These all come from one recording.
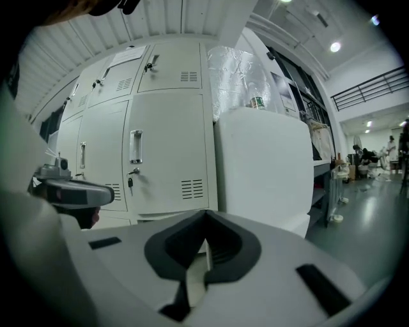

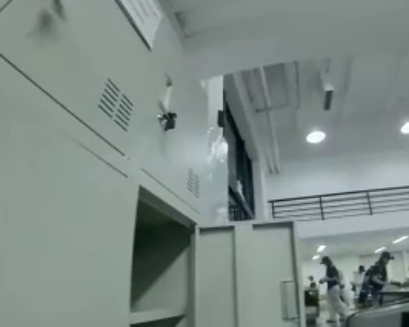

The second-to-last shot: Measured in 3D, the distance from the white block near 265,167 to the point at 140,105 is 50.5 centimetres.
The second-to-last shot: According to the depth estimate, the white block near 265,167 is 30.4 centimetres from the camera.
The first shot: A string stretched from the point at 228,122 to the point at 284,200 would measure 38.1 centimetres.
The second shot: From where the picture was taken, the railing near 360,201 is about 532.5 centimetres away.
